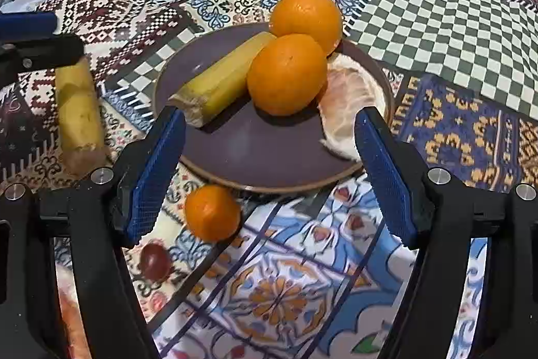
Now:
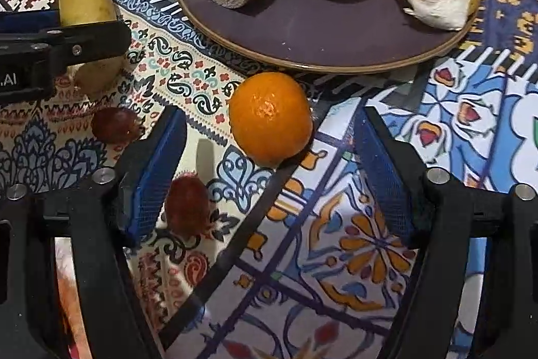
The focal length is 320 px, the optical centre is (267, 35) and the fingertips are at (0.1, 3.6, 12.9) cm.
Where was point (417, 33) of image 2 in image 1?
[329, 158]
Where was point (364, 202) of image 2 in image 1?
[269, 273]
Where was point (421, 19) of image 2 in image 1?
[331, 150]
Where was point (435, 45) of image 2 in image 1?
[335, 174]
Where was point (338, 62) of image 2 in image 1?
[259, 183]
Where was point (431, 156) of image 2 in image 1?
[319, 249]
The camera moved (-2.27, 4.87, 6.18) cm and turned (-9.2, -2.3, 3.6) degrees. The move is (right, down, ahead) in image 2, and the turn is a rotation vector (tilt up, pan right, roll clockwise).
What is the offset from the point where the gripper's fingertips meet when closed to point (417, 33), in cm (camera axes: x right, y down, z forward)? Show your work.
Same point in image 1: (329, 158)
Lens distortion: too large to triangulate
Estimated depth ≈ 14.9 cm
Right of the camera ≈ 7.6 cm
Down from the camera ≈ -0.1 cm
From the fingertips = (right, down, depth) − fingertips = (7.6, -0.1, 14.9) − (0.1, 3.6, 12.9) = (7.5, -3.7, 2.0) cm
Between the fingers? no
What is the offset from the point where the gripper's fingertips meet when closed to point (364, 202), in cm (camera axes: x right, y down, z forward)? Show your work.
Same point in image 1: (269, 273)
Lens distortion: too large to triangulate
Estimated depth ≈ 11.0 cm
Right of the camera ≈ 3.8 cm
Down from the camera ≈ 6.6 cm
From the fingertips = (right, down, depth) − fingertips = (3.8, 6.6, 11.0) − (0.1, 3.6, 12.9) = (3.7, 3.0, -1.9) cm
Between the fingers? no
